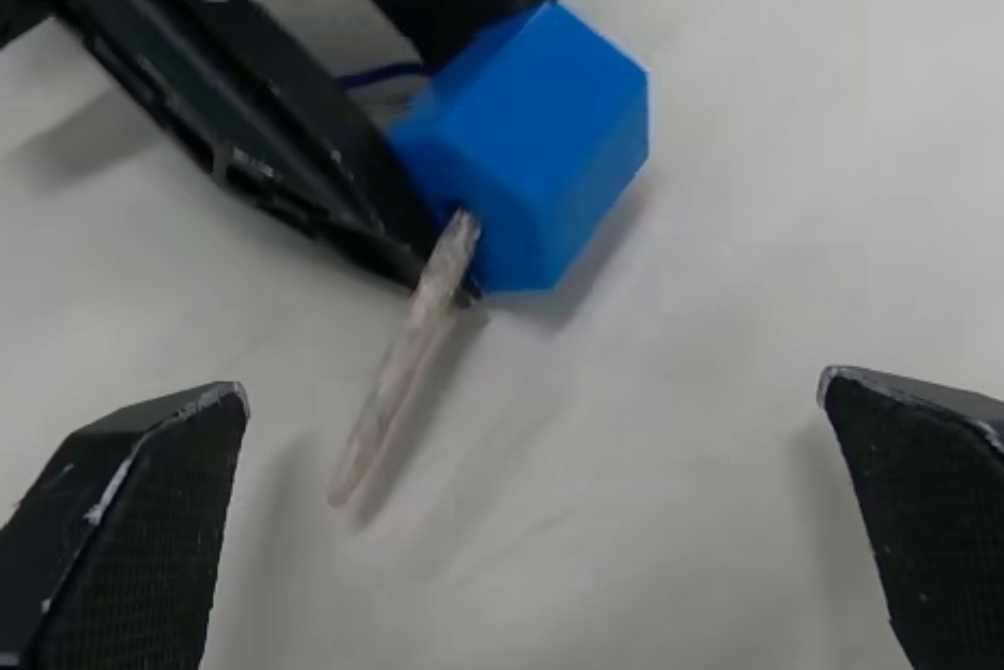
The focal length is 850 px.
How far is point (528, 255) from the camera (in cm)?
11.8
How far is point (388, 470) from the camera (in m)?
0.12
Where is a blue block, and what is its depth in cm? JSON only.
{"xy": [524, 132], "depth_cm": 11.6}
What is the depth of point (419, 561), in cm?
11.5
